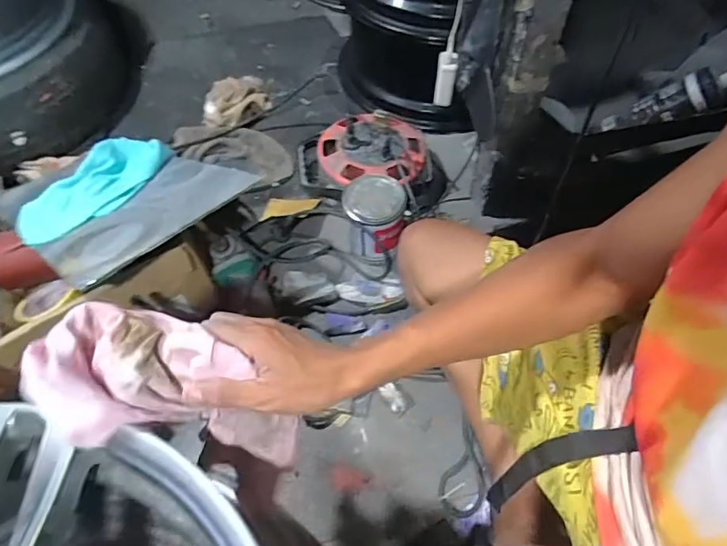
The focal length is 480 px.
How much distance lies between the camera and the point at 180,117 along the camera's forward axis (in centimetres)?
111.0

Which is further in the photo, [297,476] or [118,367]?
[297,476]

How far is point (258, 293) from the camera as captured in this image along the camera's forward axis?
2.621 feet

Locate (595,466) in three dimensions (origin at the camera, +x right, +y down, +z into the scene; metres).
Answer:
(0.188, 0.157, 0.373)

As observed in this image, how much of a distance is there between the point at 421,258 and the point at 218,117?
636 millimetres

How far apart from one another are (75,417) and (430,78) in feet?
2.83

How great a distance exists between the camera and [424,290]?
0.62 m

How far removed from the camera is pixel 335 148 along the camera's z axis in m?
0.91

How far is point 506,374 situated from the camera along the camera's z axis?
0.51m

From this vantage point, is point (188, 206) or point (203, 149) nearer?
point (188, 206)

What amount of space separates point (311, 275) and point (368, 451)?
317 millimetres

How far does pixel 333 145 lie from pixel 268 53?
0.43 meters

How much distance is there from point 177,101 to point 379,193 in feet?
2.04

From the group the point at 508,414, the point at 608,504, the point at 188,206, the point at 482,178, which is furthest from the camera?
the point at 482,178

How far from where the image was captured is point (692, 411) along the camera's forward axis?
30.1 cm

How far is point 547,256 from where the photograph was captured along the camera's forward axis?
15.15 inches

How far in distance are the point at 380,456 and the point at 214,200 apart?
436 millimetres

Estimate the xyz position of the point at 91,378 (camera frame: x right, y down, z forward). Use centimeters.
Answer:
(-19.3, 7.5, 35.5)

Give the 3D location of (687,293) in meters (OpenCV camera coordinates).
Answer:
(0.208, 0.013, 0.291)

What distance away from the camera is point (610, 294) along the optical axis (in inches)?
14.94

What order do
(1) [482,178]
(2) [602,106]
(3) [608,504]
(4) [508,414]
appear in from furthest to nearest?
(2) [602,106] > (1) [482,178] > (4) [508,414] > (3) [608,504]

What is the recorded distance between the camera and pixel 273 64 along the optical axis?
3.899ft

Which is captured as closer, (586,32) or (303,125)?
(303,125)
